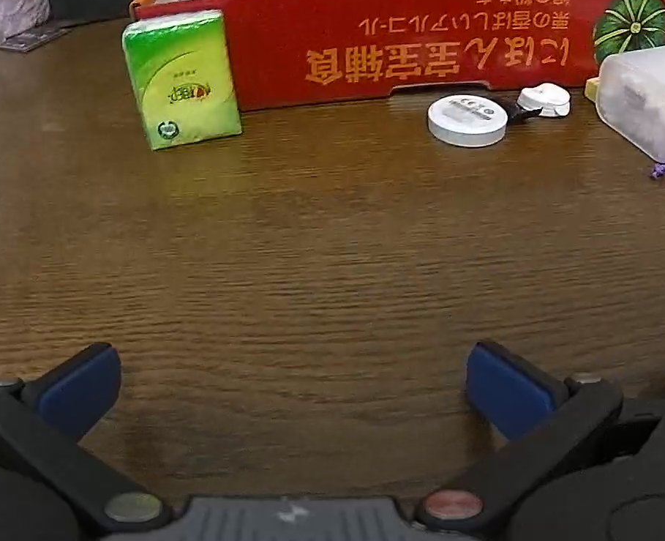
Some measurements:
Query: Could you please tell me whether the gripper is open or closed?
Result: The gripper is open, with its two fingers spread wide apart.
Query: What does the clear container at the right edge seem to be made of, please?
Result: It seems to be made of translucent plastic.
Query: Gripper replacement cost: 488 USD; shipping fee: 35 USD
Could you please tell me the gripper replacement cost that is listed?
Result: The listed gripper replacement cost is 488 USD.
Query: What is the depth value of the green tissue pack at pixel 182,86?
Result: Roughly 24.3 centimeters from the viewpoint.
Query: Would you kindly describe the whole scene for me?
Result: A gripper with blue-padded fingers reaches over a brown surface with a wood grain. Toward the back are a green and yellow packet, a red box with upside-down yellow lettering, a round white object and a translucent container. The middle of the surface is empty.
